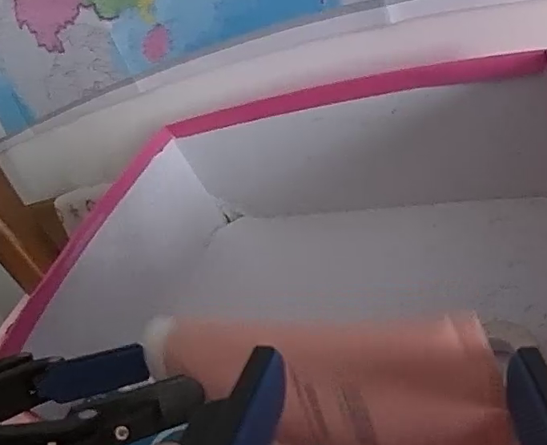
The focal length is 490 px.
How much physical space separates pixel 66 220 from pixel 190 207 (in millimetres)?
257

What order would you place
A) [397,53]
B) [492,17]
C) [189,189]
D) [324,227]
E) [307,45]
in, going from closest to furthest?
1. [492,17]
2. [397,53]
3. [307,45]
4. [324,227]
5. [189,189]

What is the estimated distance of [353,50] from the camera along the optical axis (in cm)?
31.4

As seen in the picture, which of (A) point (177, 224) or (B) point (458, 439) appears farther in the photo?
(A) point (177, 224)

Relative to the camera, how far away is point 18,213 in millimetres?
508

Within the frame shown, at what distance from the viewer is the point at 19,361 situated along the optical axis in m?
0.21

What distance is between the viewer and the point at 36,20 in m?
0.44

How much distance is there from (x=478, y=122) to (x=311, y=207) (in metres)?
0.15

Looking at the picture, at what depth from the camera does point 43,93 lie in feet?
1.66

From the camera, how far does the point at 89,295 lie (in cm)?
32.3

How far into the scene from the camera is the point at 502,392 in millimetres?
108

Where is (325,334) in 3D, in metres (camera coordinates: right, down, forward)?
(0.014, 0.032, 0.140)

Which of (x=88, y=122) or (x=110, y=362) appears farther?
(x=88, y=122)

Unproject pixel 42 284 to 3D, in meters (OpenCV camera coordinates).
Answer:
(-0.152, 0.037, 0.293)

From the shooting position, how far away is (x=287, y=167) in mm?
363

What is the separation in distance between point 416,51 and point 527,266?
6.00 inches

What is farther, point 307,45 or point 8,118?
point 8,118

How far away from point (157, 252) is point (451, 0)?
27.4 centimetres

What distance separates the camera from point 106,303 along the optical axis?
0.33 meters

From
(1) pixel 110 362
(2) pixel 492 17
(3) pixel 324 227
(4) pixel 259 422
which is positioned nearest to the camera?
(4) pixel 259 422

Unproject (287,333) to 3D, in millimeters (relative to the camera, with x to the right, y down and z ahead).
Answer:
(4, 34, 151)

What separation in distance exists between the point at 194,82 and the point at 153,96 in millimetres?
54

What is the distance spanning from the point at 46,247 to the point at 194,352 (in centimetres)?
41.8
